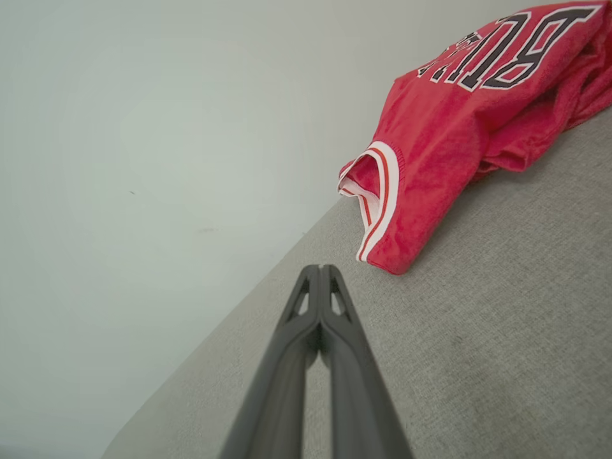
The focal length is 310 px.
**Which is nearer to the camera, would you say: point (404, 159) or point (82, 56)? Answer in a sentence.**
Looking at point (404, 159) and point (82, 56), the camera sits closer to point (404, 159).

**How far from the camera would you say point (145, 111) is? Answer in a sentence.**
The camera is separated from point (145, 111) by 436mm.

**Could you estimate how far point (156, 173) is from the camera? Answer in a sentence.**
Point (156, 173) appears at a camera distance of 466mm.

**Of point (549, 417) and point (495, 227), which sits deeper in the scene? Answer in a sentence.**
Comparing point (495, 227) and point (549, 417), the more distant object is point (495, 227).

